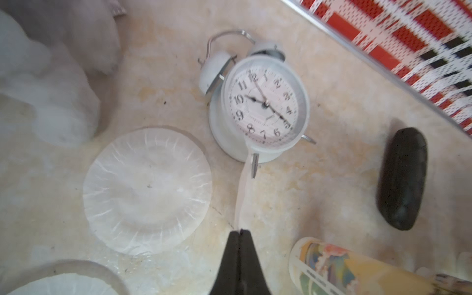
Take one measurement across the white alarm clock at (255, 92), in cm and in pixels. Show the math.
Actual span ~ 10.9 cm
Opposite edges: (209, 110), (298, 77)
Span in the image = sqrt((298 - 209)**2 + (110 - 77)**2) = 95 px
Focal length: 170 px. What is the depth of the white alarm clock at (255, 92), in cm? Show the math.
Distance from the camera = focal length * actual span / span in the image = 170 * 10.9 / 95 = 19.5 cm
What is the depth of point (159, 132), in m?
0.184
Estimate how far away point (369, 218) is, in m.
0.260
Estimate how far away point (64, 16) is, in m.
0.120
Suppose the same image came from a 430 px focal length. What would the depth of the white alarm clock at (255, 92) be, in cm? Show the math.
Distance from the camera = focal length * actual span / span in the image = 430 * 10.9 / 95 = 49.3 cm
